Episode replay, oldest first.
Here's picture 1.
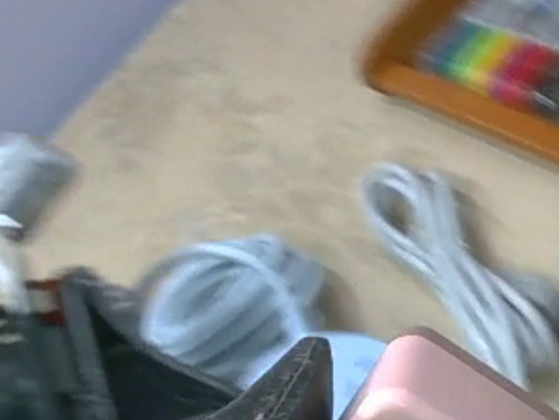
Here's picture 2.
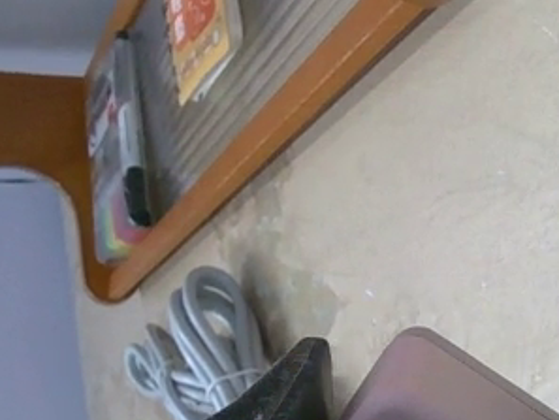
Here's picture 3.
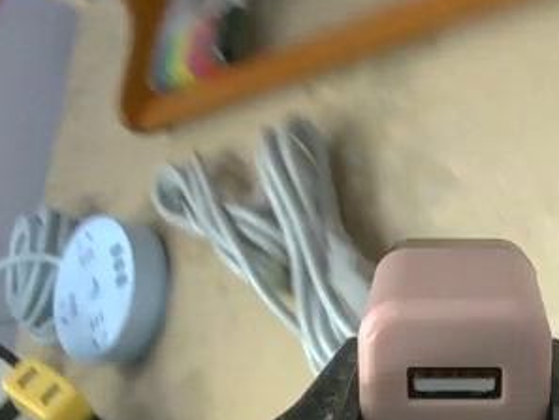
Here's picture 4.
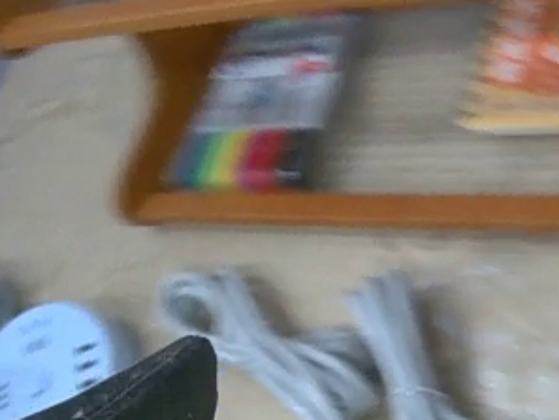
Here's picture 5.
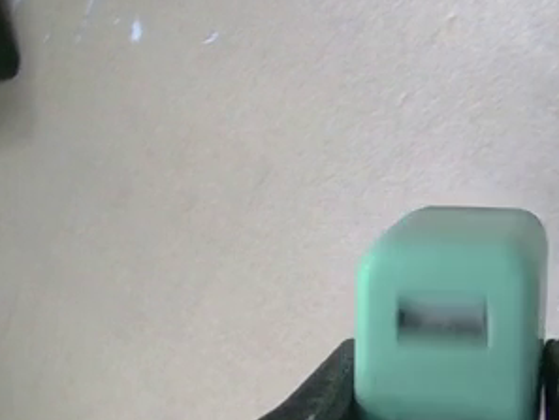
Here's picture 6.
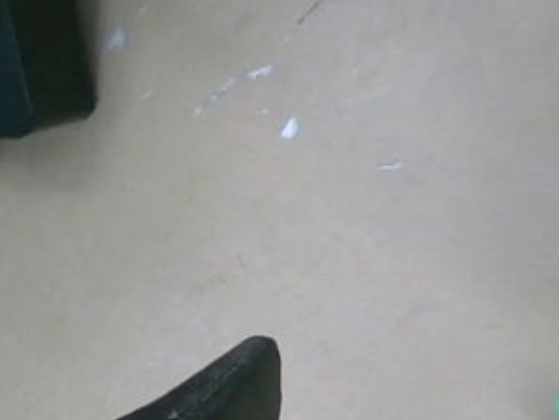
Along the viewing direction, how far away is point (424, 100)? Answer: 0.259 metres
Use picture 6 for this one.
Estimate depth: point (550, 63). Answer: 0.243 metres
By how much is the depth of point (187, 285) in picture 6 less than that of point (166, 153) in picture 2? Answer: 0.264 metres
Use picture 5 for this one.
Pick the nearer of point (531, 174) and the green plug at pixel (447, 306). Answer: the green plug at pixel (447, 306)
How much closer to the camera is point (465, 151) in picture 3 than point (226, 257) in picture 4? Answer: 0.179 metres
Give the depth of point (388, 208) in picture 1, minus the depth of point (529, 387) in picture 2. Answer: 0.243 metres
